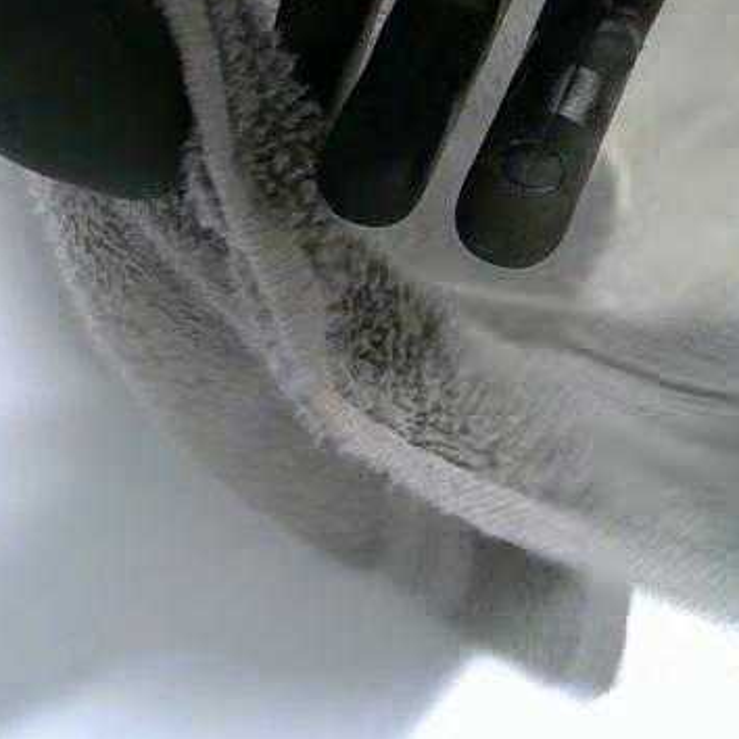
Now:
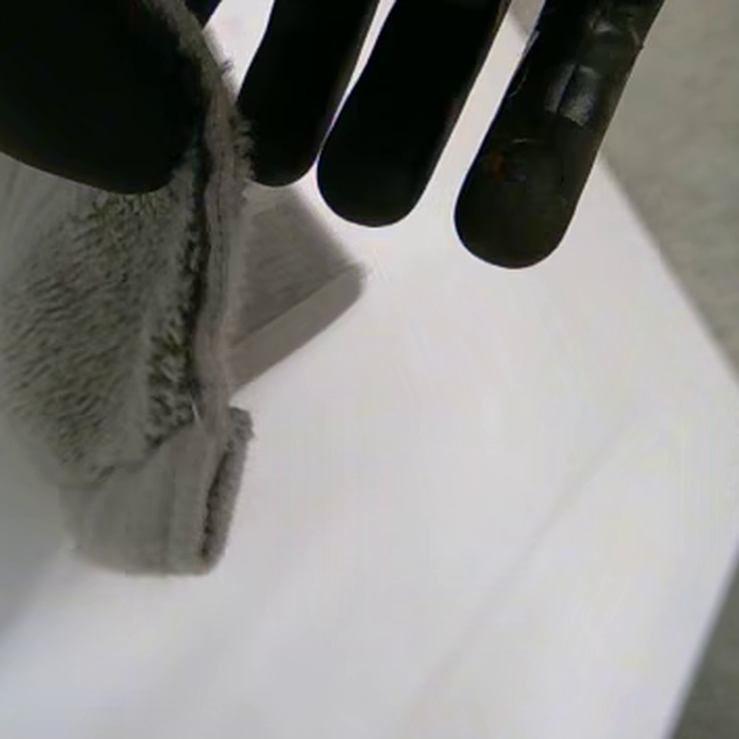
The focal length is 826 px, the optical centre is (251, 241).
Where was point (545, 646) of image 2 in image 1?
out of view
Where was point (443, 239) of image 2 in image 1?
[617, 737]
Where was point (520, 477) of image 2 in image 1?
out of view
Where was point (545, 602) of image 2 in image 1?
out of view
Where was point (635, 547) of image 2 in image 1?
out of view
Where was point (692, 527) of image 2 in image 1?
out of view
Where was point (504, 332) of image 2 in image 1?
out of view
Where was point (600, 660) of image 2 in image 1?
out of view
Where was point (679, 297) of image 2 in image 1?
out of view
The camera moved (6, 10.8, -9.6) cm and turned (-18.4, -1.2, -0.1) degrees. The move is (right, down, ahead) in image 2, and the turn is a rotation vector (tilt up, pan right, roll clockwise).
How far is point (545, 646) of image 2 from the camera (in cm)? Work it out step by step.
Match in image 1: out of view, so can't triangulate
Estimated depth ≈ 43.7 cm
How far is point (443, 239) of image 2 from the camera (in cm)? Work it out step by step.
Match in image 1: (617, 737)
Lens distortion: too large to triangulate
Estimated depth ≈ 54.9 cm
